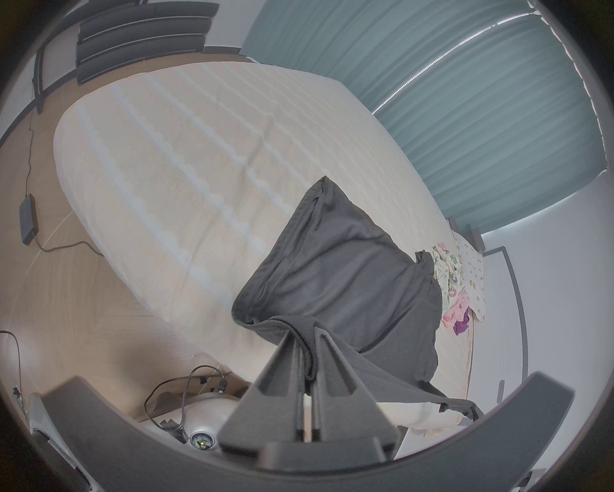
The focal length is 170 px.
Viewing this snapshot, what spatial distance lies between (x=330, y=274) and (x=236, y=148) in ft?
0.82

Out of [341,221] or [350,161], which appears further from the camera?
[350,161]

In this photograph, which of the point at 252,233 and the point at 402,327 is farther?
the point at 402,327

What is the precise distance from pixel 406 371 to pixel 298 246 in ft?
1.24

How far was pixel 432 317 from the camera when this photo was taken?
430mm

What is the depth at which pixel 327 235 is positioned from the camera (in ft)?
0.88

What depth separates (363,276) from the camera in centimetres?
29.8

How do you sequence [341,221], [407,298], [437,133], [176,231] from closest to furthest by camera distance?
[176,231] < [341,221] < [407,298] < [437,133]

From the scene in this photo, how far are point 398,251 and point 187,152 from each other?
48.8cm

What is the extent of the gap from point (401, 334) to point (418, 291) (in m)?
0.16

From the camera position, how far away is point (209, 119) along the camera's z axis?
0.719ft

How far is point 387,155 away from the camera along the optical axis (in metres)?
0.69

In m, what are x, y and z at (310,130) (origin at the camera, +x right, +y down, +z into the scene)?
(0.012, -0.296, 0.374)

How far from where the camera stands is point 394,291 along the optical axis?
0.34 meters

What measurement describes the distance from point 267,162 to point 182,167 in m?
0.14

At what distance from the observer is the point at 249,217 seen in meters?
0.21

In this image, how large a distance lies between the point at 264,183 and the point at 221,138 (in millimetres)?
108

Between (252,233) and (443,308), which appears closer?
(252,233)

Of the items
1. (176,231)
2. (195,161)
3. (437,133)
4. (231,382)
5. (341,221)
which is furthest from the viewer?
(437,133)

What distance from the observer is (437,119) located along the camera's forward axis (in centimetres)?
93.5

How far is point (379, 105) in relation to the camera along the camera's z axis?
109.6 centimetres

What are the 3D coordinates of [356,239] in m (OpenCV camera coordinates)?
(0.096, -0.014, 0.315)

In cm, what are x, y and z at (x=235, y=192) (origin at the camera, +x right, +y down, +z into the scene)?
(-9.8, -7.4, 21.3)
